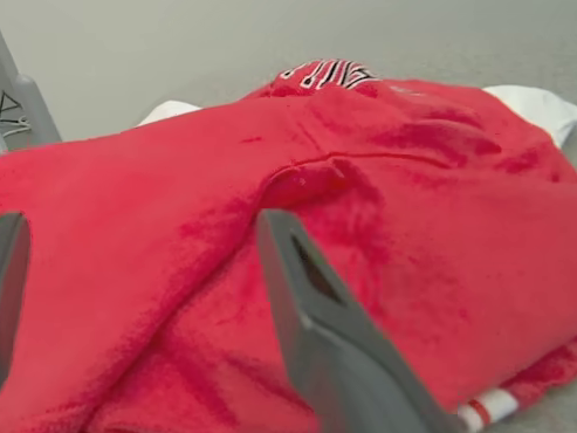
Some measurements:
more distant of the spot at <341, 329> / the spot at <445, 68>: the spot at <445, 68>
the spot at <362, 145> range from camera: 205 mm
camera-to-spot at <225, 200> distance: 187 mm
